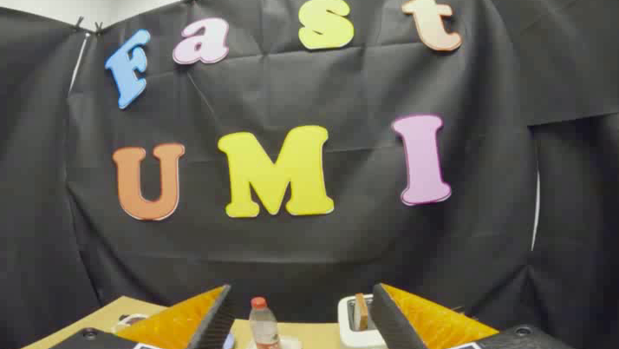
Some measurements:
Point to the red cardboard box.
No red cardboard box in view, so I can't say.
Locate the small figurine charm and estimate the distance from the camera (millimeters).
I can't answer that: there isn't a small figurine charm in the photo.
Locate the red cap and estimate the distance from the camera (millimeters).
(259, 303), 505mm
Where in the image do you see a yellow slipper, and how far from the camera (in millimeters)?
I can't find the yellow slipper in this picture.
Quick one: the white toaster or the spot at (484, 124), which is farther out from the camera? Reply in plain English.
Looks like the spot at (484, 124).
